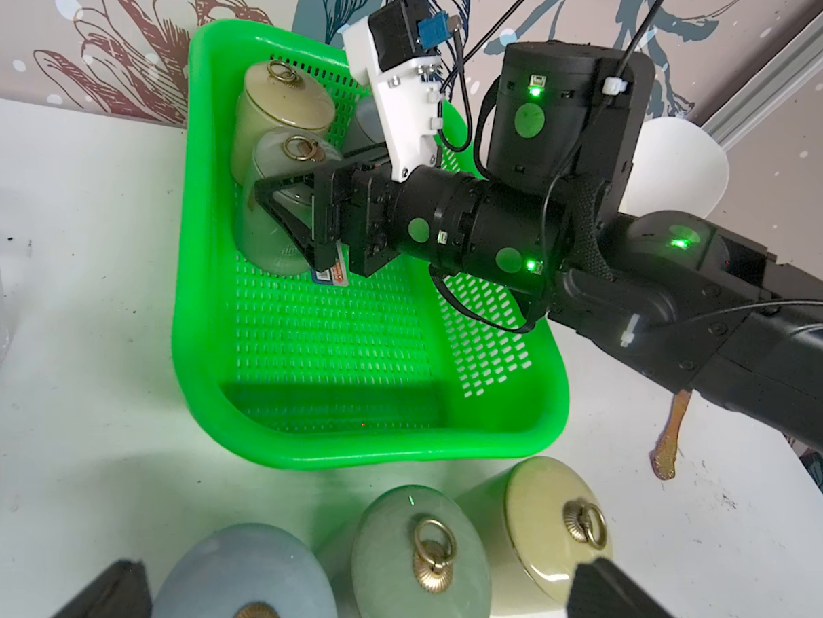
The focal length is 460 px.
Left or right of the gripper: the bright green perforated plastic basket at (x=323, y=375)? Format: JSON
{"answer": "left"}
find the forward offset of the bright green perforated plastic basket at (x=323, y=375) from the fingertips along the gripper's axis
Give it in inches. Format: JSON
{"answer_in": 9.5}
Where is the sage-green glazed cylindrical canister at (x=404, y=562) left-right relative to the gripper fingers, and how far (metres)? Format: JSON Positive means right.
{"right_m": 0.020}
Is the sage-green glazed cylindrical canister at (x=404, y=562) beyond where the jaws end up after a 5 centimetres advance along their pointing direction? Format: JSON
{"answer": true}
